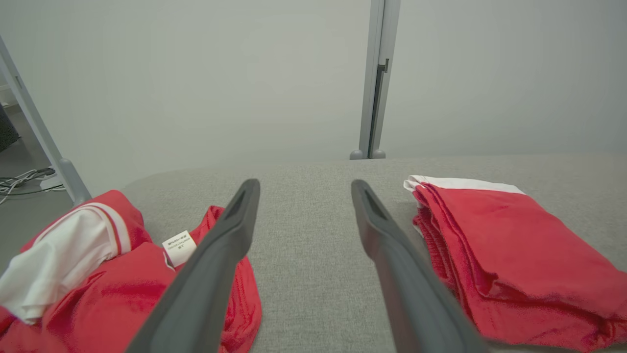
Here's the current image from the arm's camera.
Point to a folded red garment, then give the depth in m. Format: JSON
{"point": [514, 254], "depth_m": 0.194}
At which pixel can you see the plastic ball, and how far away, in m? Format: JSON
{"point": null, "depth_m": null}
Can the camera see the crumpled red garment right now? Format: JSON
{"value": true}
At which pixel can you see the small white label, and how far away, in m? Format: JSON
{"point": [178, 244], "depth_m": 0.242}
How far away does the grey cloth-covered desk located at (303, 289) sit from the point where this was shot? (in m) Format: JSON
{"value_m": 0.216}
